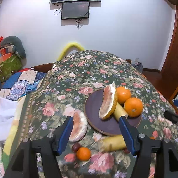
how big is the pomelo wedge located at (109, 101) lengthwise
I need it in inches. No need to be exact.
5 in
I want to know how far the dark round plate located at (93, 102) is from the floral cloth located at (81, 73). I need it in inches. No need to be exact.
9 in
